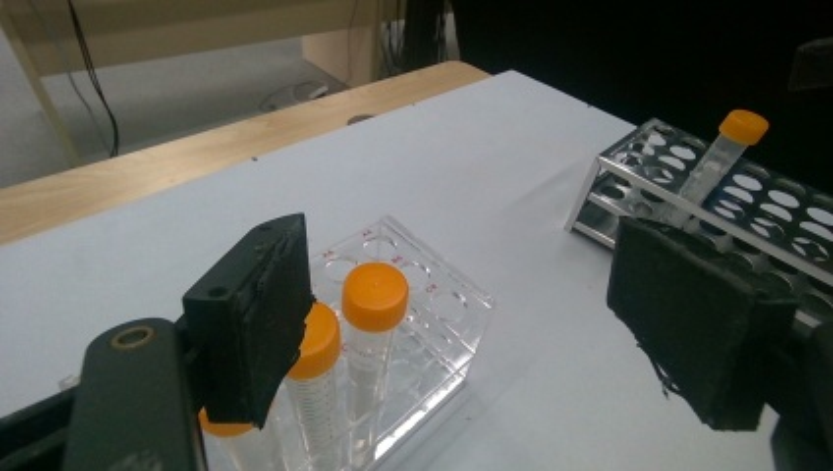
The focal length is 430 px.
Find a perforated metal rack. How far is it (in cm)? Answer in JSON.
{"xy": [761, 218], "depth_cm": 27.3}
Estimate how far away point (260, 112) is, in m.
1.82
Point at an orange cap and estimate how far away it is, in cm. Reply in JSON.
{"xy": [374, 295], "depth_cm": 13.2}
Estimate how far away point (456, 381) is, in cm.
23.7
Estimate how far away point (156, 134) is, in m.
1.63
